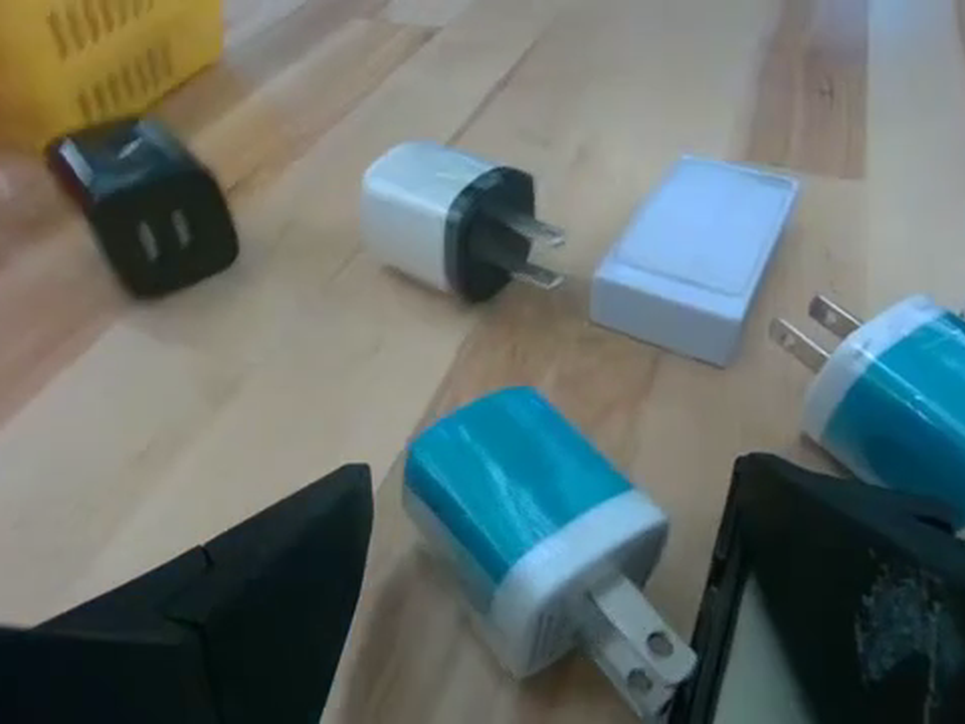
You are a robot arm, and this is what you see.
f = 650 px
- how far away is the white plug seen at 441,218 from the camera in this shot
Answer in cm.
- Approximately 15.6 centimeters.
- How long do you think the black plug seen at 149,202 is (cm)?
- Approximately 4.8 centimeters.
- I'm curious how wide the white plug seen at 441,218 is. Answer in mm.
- Approximately 46 millimeters.
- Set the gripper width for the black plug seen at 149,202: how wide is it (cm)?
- Approximately 3.1 centimeters.
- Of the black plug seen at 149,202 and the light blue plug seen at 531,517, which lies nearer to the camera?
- The light blue plug.
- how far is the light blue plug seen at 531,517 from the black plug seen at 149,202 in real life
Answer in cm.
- Approximately 12.9 centimeters.
